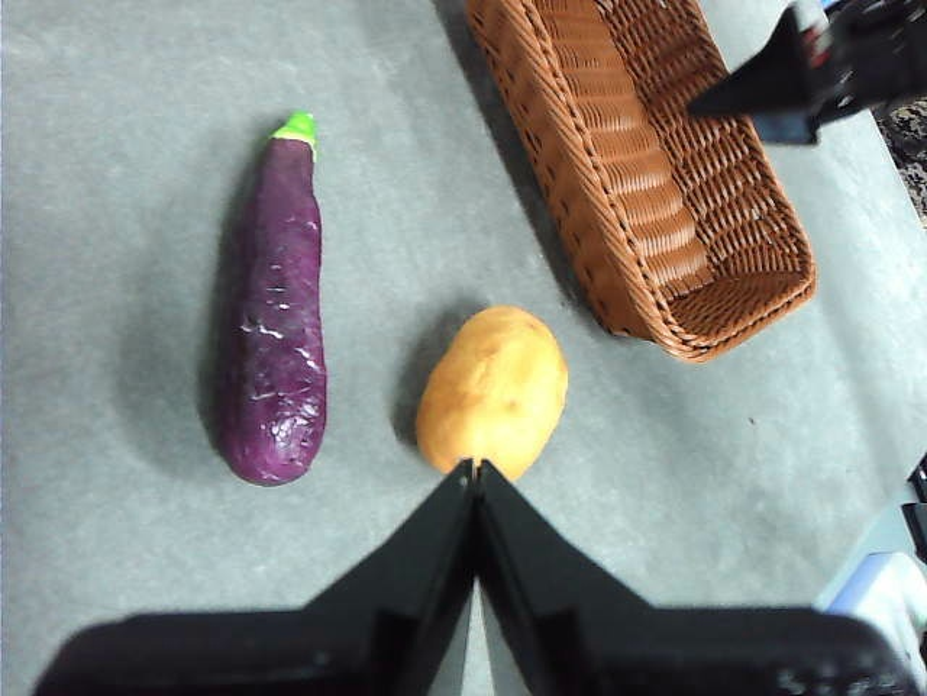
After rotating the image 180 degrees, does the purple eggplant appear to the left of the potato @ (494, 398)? no
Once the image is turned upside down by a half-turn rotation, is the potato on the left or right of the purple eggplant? left
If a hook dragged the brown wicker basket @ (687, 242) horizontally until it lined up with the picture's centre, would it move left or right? left
